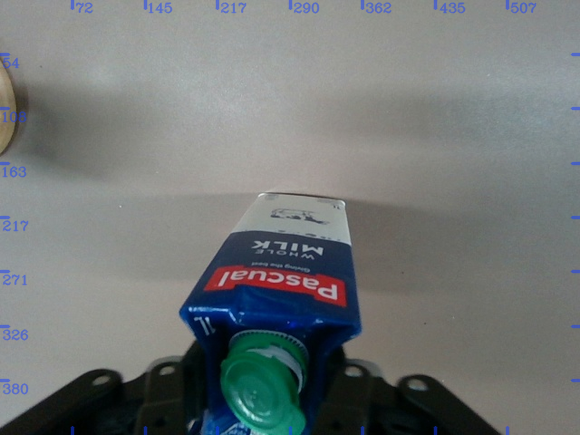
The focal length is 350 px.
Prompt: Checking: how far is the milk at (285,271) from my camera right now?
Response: 15.7 centimetres

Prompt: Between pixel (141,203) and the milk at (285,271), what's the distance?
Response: 21.2 centimetres

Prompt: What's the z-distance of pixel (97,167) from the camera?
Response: 31.1 centimetres

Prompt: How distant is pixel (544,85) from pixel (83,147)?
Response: 37.6 centimetres

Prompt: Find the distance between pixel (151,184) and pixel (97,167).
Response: 5.1 centimetres

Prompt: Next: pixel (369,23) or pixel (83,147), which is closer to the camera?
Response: pixel (369,23)

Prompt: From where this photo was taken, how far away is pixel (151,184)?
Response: 31.1 centimetres

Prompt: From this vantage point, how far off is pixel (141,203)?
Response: 31.7 centimetres

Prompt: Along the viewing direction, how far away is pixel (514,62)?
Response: 25.7 centimetres

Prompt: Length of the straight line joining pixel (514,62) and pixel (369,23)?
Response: 11.1 centimetres

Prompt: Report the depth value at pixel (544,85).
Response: 26.0 centimetres

